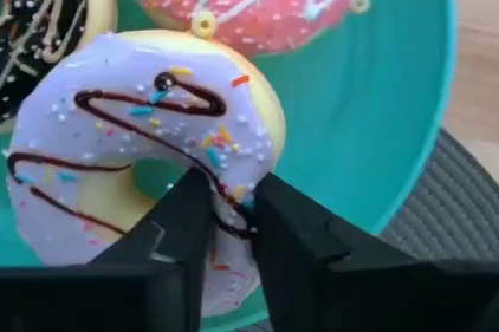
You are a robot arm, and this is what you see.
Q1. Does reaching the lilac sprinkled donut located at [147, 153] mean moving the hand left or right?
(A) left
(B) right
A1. A

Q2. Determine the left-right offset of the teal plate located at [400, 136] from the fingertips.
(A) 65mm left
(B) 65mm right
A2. B

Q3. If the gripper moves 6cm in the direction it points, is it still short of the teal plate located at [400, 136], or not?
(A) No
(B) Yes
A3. A

